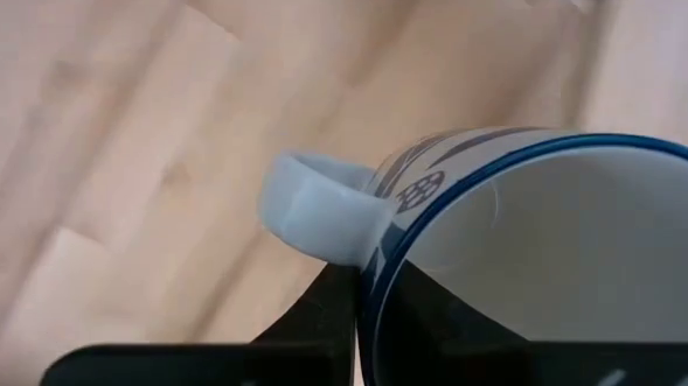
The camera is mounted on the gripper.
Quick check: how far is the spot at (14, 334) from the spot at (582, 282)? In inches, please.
15
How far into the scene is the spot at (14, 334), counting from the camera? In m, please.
0.29
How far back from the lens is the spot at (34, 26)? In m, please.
0.24
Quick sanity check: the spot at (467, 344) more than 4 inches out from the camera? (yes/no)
No
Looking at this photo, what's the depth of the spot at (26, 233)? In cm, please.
27
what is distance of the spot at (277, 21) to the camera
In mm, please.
274
